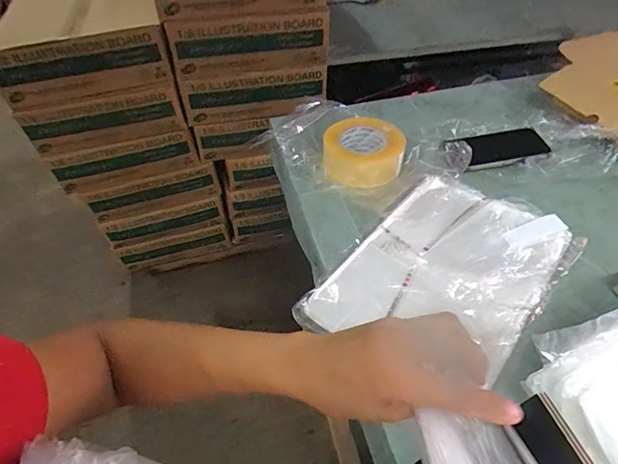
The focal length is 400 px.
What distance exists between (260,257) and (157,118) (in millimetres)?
746

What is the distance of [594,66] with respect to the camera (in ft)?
2.51

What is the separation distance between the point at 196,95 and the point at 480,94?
2.552ft

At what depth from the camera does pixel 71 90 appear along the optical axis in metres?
1.15

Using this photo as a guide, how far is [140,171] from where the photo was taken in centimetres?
132.6

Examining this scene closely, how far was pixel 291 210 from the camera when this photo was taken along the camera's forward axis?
0.65 m

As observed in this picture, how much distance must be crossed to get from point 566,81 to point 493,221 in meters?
0.39

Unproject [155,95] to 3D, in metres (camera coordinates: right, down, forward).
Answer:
(-0.450, -0.401, 1.186)

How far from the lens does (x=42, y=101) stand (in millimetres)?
1177

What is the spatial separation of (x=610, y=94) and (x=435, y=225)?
44.0 centimetres

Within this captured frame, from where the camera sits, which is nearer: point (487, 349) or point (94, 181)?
point (487, 349)

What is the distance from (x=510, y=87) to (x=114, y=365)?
2.936ft

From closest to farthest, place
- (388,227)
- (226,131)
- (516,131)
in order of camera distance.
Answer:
1. (388,227)
2. (516,131)
3. (226,131)

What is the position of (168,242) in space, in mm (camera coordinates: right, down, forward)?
(-541, 39, 1559)

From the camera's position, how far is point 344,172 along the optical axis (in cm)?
67.9

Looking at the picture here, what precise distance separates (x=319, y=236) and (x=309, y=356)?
337mm

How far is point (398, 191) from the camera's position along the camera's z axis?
25.18 inches

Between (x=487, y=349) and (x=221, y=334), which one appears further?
(x=487, y=349)

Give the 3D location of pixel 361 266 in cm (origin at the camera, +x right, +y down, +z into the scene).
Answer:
(7.1, 4.7, 54.0)

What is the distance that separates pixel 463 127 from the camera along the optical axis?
742mm

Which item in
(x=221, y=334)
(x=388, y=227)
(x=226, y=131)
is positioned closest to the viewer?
(x=221, y=334)

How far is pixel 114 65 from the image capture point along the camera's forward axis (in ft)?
3.88

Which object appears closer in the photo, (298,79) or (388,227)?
(388,227)
